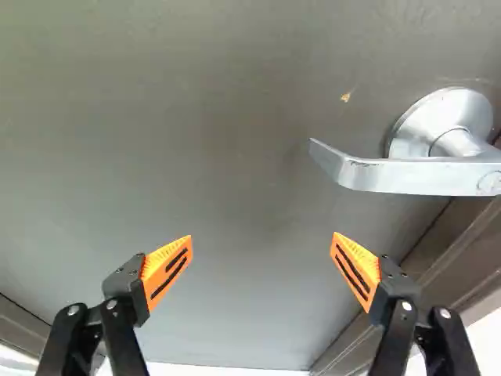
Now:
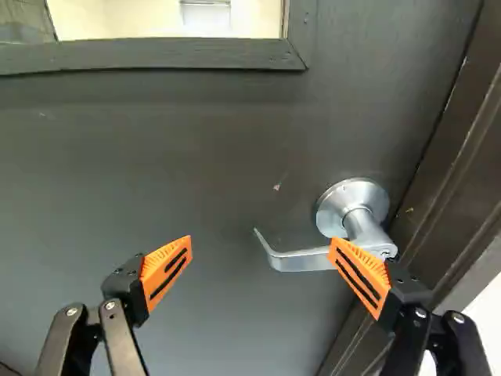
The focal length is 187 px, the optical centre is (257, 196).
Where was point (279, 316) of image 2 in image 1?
[315, 276]
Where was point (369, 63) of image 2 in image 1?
out of view
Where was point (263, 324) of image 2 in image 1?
[296, 285]
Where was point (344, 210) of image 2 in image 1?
[433, 135]
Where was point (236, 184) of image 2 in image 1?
[291, 96]
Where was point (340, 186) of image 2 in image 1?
[428, 102]
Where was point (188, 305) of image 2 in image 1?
[218, 259]
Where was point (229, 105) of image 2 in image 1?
out of view
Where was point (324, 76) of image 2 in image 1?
out of view
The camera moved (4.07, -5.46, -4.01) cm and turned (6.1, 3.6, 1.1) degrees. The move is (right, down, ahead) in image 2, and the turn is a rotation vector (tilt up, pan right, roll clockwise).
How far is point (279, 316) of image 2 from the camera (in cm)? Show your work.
Match in image 1: (315, 276)
Lens distortion: small
With the camera's turn undone = (315, 276) rotated by (-6.1, -3.6, -1.1) degrees = (307, 298)
Shift in x = 307 - 279 = 28 px
Pixels from centre = 307 - 257 = 50 px
Depth = (focal length * move right - pixels from centre * move ahead) / shift = (187 * 4.07 - 50 * (-4.01)) / 28 = (761.09 - (-200.5)) / 28 = 961.59 / 28 = 34.3 cm
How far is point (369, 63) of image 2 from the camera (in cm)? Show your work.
Match in image 1: out of view, so can't triangulate
Estimated depth ~ 15.6 cm
